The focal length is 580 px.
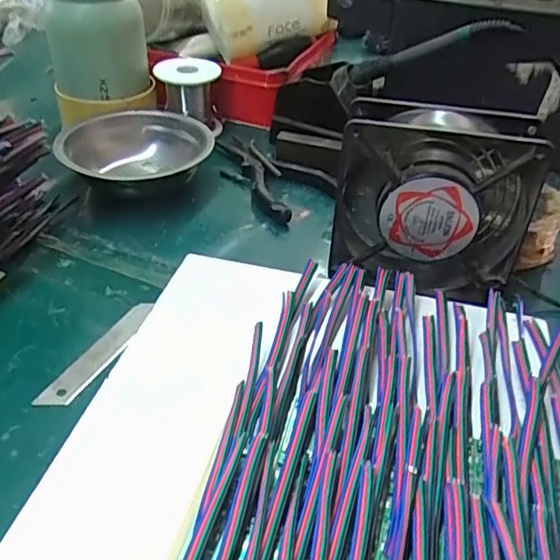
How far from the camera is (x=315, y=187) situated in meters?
0.504

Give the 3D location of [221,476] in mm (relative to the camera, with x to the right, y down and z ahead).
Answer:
(-25, 83, 243)

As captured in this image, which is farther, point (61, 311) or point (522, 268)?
point (522, 268)

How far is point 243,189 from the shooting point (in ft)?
1.630

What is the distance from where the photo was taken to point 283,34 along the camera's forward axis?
0.635 m

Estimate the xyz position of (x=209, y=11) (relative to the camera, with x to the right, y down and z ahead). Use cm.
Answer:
(-7.6, -29.1, 62.3)

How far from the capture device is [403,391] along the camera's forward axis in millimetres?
271

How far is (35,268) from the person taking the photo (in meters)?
0.403

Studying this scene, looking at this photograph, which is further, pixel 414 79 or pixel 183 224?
pixel 414 79

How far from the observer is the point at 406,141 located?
388 millimetres

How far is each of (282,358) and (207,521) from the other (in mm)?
92

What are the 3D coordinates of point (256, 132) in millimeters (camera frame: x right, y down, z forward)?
(-23, -146, 572)

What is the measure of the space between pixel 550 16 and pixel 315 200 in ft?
0.821

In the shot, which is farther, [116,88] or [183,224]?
[116,88]

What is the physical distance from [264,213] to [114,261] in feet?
0.413

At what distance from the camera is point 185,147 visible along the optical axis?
51.5 cm

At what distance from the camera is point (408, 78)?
55.2 centimetres

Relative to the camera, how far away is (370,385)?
0.277 m

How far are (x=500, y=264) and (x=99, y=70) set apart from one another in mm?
373

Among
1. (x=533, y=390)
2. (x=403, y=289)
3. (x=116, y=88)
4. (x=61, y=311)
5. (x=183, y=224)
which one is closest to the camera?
(x=533, y=390)

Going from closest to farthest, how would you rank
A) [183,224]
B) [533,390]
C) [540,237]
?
[533,390], [540,237], [183,224]

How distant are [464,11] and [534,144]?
9.41 inches

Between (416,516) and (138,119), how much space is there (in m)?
0.426
